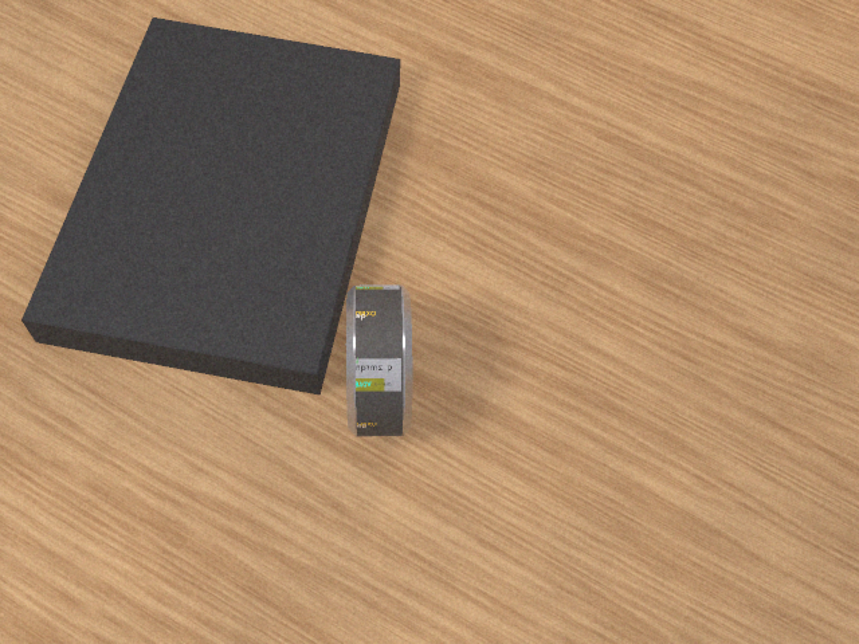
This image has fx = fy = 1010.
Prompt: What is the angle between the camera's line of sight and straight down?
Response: 29 deg

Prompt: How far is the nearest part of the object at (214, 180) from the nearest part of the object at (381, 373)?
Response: 0.009 meters

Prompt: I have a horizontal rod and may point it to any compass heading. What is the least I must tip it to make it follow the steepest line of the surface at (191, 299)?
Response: 0 deg

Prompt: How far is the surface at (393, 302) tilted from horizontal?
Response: 22 deg

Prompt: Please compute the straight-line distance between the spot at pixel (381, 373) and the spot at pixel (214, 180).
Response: 0.197 meters

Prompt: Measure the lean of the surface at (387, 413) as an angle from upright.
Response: 21 deg

